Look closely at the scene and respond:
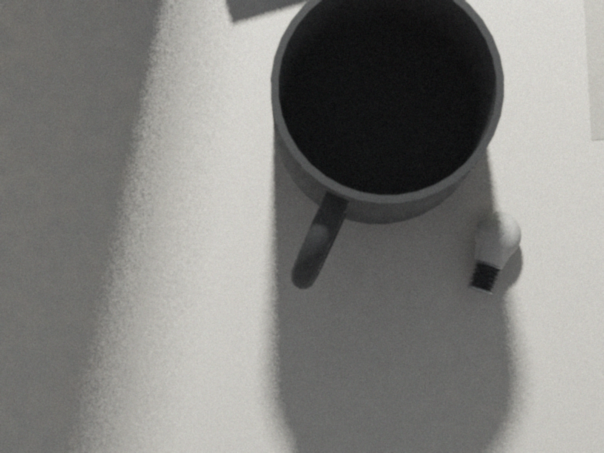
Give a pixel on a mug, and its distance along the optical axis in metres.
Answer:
[381, 110], 0.997 metres

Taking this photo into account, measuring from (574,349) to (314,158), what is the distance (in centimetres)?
13.4

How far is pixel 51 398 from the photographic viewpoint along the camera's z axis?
992 mm

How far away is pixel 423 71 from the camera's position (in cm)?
99.8

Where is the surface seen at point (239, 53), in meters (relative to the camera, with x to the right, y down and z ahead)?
(-0.026, -0.073, 1.003)

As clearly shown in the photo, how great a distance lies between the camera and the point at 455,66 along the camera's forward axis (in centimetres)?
99.8

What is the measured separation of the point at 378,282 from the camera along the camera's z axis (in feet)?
3.267

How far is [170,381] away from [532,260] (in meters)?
0.160

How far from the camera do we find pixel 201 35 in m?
1.003

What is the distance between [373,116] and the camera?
0.997 meters

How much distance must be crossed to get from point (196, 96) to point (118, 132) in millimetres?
36

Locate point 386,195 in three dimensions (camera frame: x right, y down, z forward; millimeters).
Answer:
(31, -11, 889)

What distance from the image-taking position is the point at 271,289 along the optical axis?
995 millimetres

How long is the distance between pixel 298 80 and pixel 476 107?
0.248 ft

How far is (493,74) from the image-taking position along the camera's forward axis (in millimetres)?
901
